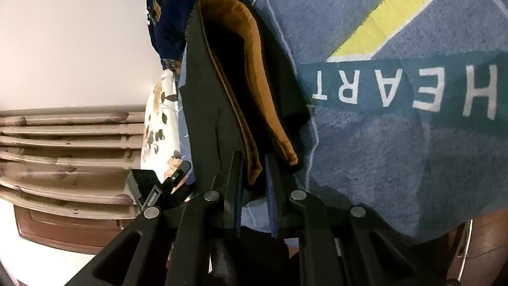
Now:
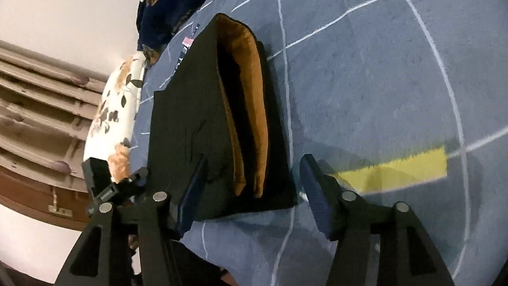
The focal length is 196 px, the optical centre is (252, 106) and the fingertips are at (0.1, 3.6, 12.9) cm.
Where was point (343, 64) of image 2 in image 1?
out of view
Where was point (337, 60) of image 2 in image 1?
out of view
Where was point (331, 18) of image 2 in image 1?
out of view
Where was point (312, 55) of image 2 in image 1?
out of view
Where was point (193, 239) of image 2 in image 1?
[245, 221]
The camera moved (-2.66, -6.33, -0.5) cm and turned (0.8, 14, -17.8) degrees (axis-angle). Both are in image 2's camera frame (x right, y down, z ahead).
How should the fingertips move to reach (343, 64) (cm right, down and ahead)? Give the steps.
Same point in image 1: out of view, so can't triangulate
Estimated depth ~ 13.2 cm
Right of the camera ~ 6.7 cm
Down from the camera ~ -3.1 cm
From the fingertips = (right, down, depth) - fingertips = (6.7, -3.1, 13.2) - (0.1, 3.6, 12.9) = (6.6, -6.7, 0.3) cm
Between the fingers? no
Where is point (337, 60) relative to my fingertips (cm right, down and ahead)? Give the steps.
Same point in image 1: out of view, so can't triangulate
Estimated depth ~ 13.7 cm
Right of the camera ~ 6.5 cm
Down from the camera ~ -3.6 cm
From the fingertips = (right, down, depth) - fingertips = (6.5, -3.6, 13.7) - (0.1, 3.6, 12.9) = (6.4, -7.2, 0.8) cm
Between the fingers? no
